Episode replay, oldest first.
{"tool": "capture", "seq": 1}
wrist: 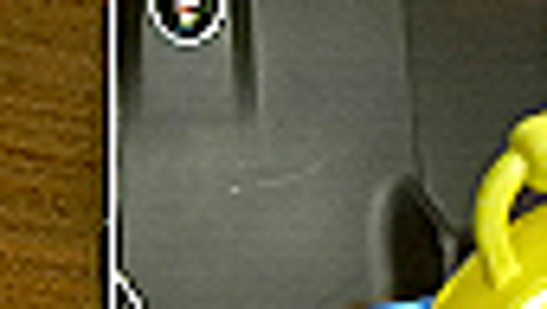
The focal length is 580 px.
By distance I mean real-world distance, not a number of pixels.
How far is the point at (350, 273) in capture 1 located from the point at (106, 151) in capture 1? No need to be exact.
0.21m
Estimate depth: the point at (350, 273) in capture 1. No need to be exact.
0.43m
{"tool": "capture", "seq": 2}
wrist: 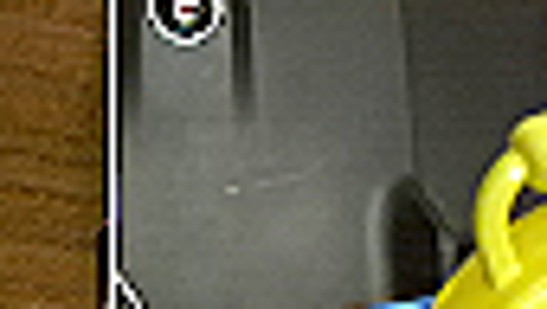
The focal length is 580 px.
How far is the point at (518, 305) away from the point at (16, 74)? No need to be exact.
0.52m
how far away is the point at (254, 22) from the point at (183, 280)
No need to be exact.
0.21m
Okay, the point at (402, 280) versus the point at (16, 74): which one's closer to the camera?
The point at (402, 280)
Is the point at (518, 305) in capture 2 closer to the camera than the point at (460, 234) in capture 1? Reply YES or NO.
YES
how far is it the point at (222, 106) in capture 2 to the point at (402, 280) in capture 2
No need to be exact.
0.19m
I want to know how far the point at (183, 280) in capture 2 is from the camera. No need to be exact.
0.42m
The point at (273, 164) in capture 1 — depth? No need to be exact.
0.44m
